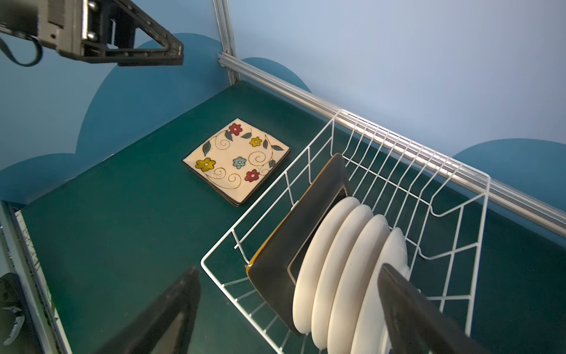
Depth to the dish rack near [459, 171], please. 431 millimetres
closer one? the spot at [381, 86] / the black-backed square plate near [294, 233] the black-backed square plate near [294, 233]
Checking: how far is the spot at [513, 294] from my camera right now? 370 millimetres
Distance of the spot at [233, 182] from the lens? 494 millimetres
